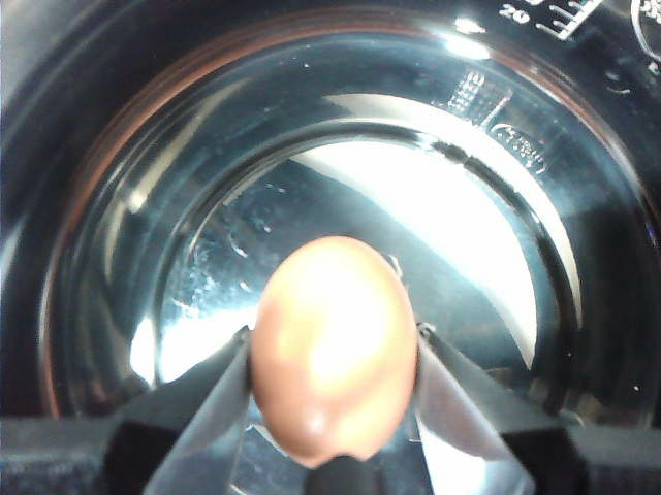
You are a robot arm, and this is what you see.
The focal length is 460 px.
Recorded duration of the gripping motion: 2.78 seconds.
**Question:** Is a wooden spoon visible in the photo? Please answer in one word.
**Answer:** No

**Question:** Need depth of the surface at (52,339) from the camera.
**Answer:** 129 mm

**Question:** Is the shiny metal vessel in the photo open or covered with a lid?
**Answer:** The vessel is open, with its interior visible.

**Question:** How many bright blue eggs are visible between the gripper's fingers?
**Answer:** One egg, but it is brownish-orange.

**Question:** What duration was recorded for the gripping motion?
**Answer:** 2.78 seconds

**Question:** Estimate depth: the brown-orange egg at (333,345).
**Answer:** 101 mm

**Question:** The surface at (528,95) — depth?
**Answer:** 133 mm

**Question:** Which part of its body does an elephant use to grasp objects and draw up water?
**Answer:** An elephant uses its trunk to grasp objects and draw up water.

